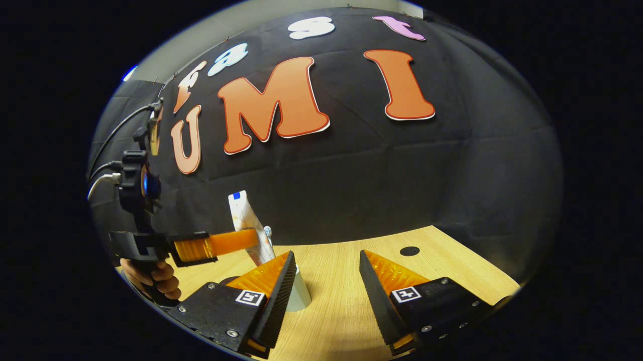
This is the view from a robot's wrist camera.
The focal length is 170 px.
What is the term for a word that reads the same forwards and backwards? A palindrome.
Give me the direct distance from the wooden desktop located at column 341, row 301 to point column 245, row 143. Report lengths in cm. 55.7
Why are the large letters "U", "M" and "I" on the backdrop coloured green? Those letters are not green; they are orange.
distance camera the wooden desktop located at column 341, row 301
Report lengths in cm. 23.0
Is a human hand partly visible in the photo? Yes, at the left.
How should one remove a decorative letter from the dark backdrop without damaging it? Peel it away slowly and gently by its edges.
